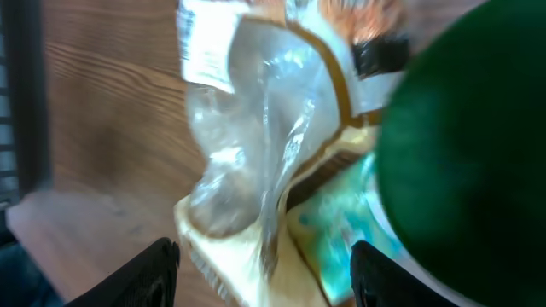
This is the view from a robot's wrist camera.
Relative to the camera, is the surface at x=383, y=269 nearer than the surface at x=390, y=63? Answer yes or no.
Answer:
yes
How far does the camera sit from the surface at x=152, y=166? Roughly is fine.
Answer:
26 cm
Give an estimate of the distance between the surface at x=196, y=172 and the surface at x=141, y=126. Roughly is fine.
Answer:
8 cm
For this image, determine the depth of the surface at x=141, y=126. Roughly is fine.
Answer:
26 cm
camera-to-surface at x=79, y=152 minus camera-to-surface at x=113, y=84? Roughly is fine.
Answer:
7 cm
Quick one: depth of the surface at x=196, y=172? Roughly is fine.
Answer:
22 cm
